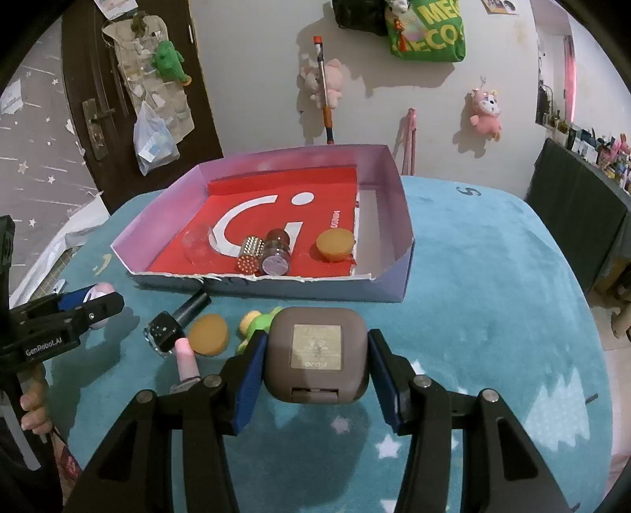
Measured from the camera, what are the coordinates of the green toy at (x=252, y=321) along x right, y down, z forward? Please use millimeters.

(-43, 33, 160)

